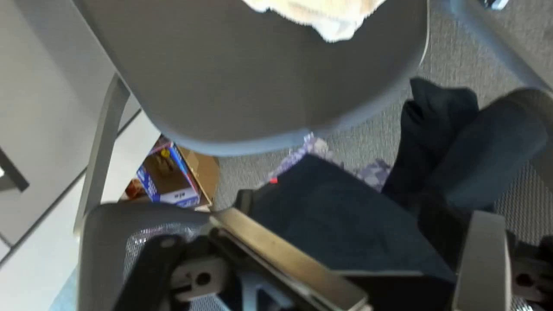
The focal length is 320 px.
Q: Which sits closer to the camera, the floor at <242, 172> or the point at <237, 93>, in this frame?
A: point at <237, 93>
Q: Which sits closer to the camera, the point at <484, 255> or the brown box at <205, 172>, in this frame?
A: point at <484, 255>
Q: Which sits closer to the camera, the point at <385, 196> or the point at <177, 252>, in this frame?
A: point at <177, 252>
